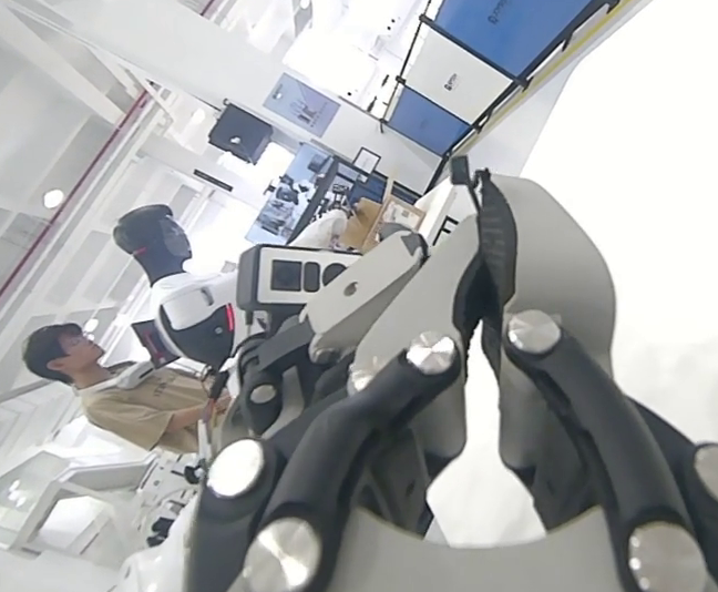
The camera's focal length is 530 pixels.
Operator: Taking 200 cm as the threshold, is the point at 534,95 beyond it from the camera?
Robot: yes
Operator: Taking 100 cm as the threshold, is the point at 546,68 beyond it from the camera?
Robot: yes
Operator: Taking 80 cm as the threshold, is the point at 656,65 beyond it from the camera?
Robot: no
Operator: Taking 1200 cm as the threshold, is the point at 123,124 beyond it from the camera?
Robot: no
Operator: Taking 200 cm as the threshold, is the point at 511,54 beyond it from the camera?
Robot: yes
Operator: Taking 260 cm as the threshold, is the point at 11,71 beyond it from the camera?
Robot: yes
